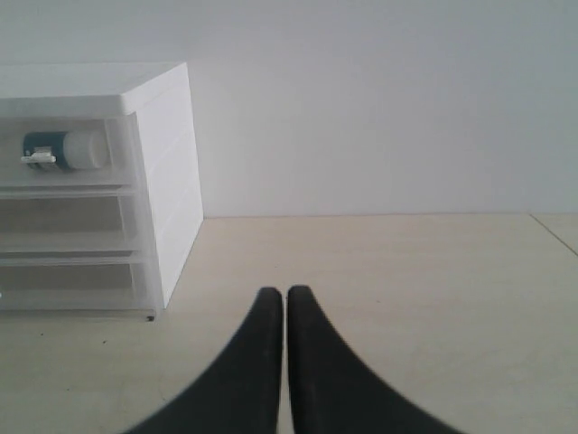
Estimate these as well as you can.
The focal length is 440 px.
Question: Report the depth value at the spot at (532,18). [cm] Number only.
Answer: 57.0

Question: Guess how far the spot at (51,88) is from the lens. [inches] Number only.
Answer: 16.9

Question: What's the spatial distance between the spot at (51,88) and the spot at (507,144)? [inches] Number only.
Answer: 22.7

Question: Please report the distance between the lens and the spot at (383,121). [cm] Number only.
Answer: 62.8

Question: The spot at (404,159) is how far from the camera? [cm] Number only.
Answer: 65.0

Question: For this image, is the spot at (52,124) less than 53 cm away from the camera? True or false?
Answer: True

